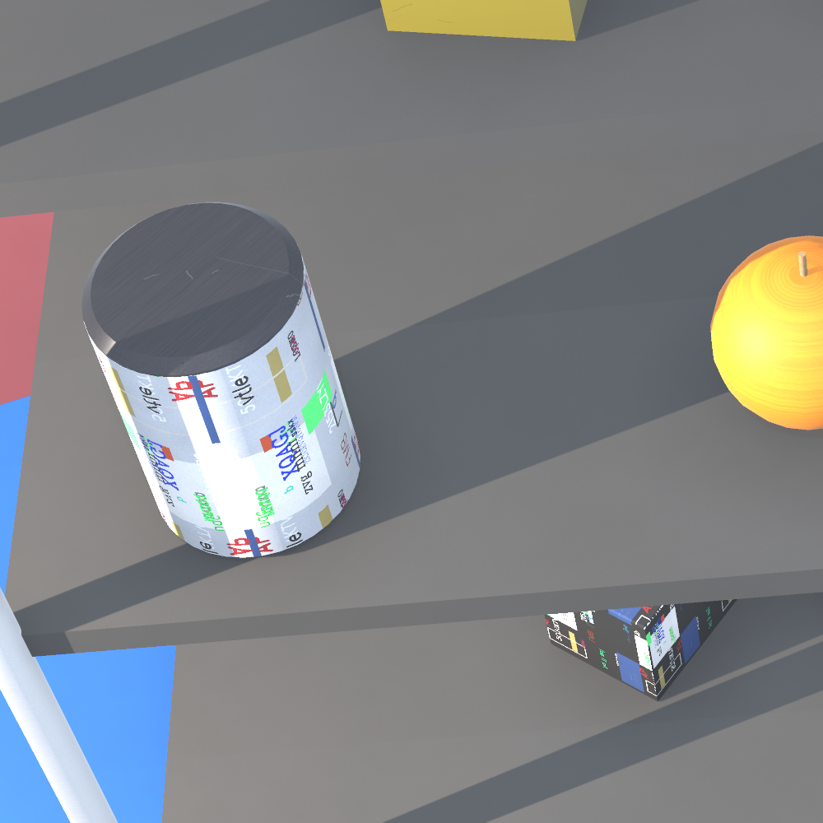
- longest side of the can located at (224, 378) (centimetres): 12.6
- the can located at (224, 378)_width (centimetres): 7.2
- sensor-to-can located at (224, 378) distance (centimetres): 87.1
